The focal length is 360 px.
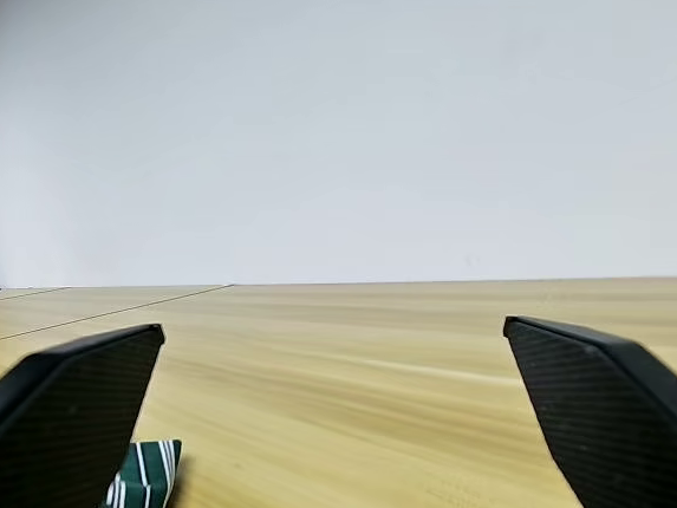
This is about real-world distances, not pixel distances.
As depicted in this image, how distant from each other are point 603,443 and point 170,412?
360 millimetres

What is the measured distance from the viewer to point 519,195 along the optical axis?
566 millimetres

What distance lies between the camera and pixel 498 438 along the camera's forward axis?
0.227 meters

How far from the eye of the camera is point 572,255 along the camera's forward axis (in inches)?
21.67

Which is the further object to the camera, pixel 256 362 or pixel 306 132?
pixel 306 132

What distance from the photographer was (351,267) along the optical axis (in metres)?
0.778

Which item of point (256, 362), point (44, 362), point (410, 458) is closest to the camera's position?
point (44, 362)

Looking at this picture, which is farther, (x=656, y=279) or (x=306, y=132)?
(x=306, y=132)

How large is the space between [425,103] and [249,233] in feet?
1.614

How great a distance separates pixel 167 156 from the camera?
3.119ft

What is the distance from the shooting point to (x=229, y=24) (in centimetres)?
79.9

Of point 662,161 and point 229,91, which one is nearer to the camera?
point 662,161

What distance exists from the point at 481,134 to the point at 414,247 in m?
0.224

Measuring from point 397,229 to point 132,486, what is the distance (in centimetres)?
58.8

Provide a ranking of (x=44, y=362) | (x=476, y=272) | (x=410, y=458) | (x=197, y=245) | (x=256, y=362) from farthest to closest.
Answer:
(x=197, y=245), (x=476, y=272), (x=256, y=362), (x=410, y=458), (x=44, y=362)

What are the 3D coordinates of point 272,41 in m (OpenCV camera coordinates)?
(-0.131, -0.420, 0.762)

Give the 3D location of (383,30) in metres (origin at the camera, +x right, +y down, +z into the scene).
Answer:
(0.076, -0.373, 0.638)

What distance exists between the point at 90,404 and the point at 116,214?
3.901 ft

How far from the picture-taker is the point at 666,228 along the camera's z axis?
0.488 meters

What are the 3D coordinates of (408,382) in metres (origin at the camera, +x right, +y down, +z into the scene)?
(0.065, 0.120, 0.324)

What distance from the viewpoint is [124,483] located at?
205 mm

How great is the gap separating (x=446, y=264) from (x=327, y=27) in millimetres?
482

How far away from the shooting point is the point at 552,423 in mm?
76
